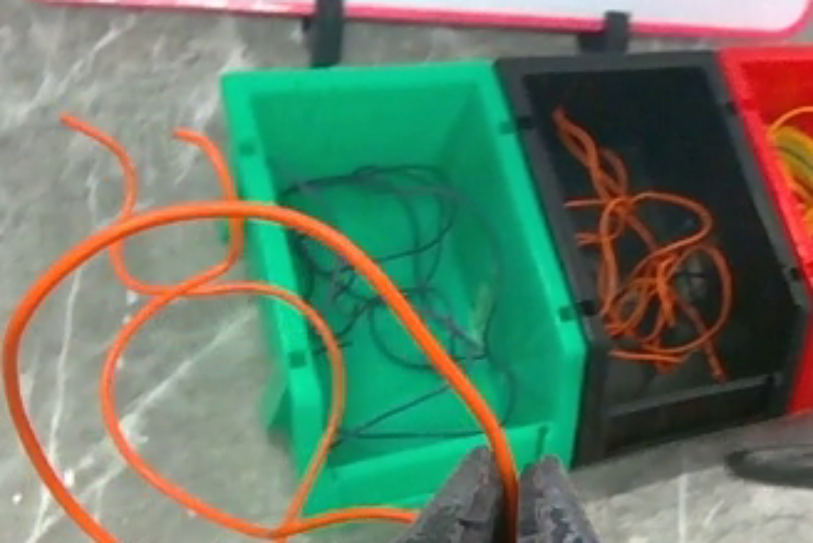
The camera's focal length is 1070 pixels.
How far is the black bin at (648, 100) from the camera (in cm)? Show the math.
True size ≈ 18.1 cm
Edges: (630, 56), (703, 433)
Size in the image = √((703 − 630)² + (433 − 56)²) = 384 px
Depth = focal length × true size ÷ size in the image = 1070 × 18.1 ÷ 384 = 50.4 cm
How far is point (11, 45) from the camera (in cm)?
48.1
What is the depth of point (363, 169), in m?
0.509
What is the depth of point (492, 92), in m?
0.470
